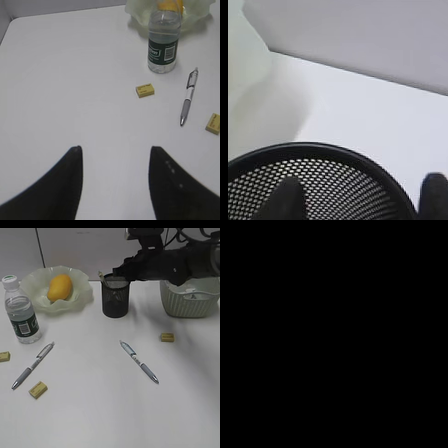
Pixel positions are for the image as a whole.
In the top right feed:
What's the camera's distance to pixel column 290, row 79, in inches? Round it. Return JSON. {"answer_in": 13}
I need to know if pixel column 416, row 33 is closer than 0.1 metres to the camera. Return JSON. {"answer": false}
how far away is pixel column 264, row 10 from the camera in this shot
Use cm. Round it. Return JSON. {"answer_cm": 32}
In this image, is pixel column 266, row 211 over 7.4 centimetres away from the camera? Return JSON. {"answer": true}
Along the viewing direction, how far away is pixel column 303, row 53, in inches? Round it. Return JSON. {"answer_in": 13}
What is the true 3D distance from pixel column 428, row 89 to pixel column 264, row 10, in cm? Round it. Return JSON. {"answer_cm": 12}
